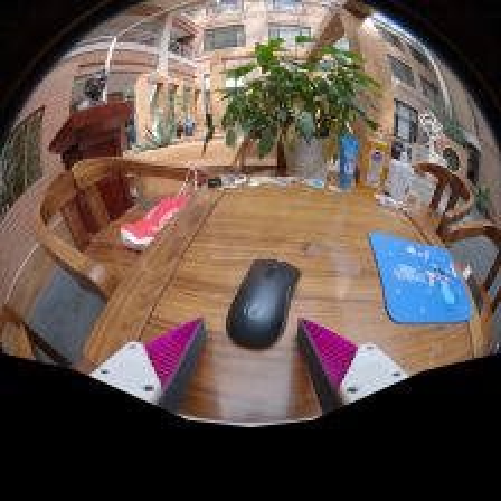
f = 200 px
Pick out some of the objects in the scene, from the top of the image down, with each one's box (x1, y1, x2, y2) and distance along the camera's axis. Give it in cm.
yellow bottle: [358, 127, 389, 195], 46.1 cm
blue tube: [340, 136, 358, 190], 45.1 cm
white bottle: [385, 152, 414, 201], 45.4 cm
red and white bag: [121, 170, 192, 250], 53.3 cm
black computer mouse: [226, 259, 300, 349], 18.2 cm

